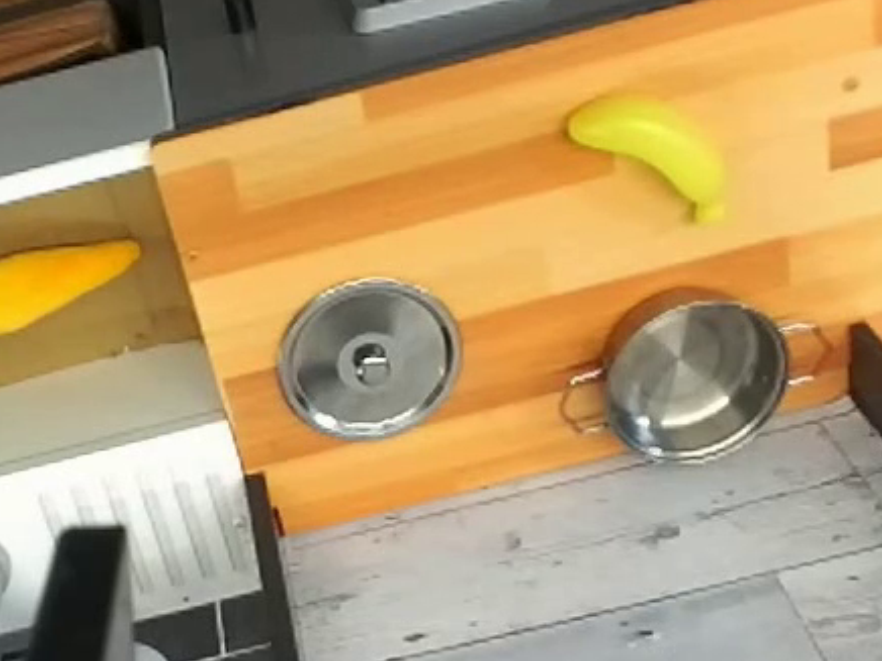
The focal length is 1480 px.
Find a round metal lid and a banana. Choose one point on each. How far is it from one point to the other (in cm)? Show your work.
Round metal lid: at (373, 334), depth ≈ 80.1 cm
Banana: at (634, 128), depth ≈ 73.0 cm
Difference in the image plane ≈ 15.8 cm
Depth difference = 80.1 - 73.0 = 7.1 cm
Straight-line distance = sqrt(difference in the image plane^2 + depth difference^2) = sqrt(15.8^2 + 7.1^2) = 17.3 cm
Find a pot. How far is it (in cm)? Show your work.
Position in the image: (696, 374)
Opposite edges: (668, 461), (720, 297)
Apparent size = sqrt((720 - 668)^2 + (461 - 297)^2) = 172 px
True size ≈ 9.9 cm
Depth = focal length * true size / apparent size = 1480 * 9.9 / 172 = 85.2 cm
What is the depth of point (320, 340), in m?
0.801
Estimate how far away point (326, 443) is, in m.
0.839
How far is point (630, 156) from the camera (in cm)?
74.1
